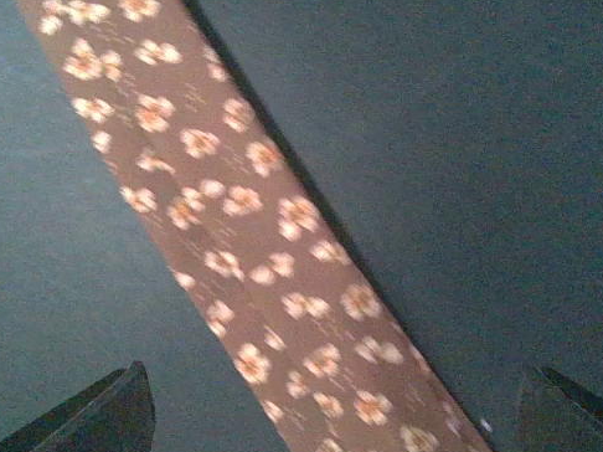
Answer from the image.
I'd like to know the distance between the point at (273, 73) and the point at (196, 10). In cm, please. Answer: 3 cm.
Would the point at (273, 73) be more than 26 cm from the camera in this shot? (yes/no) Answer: No.
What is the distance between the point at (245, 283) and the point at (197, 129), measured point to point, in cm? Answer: 5 cm.
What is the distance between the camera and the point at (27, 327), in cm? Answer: 18 cm.
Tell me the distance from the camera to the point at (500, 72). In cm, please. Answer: 14 cm.
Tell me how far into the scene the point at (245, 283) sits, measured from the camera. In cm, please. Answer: 16 cm.
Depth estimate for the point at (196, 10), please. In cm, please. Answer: 16 cm.
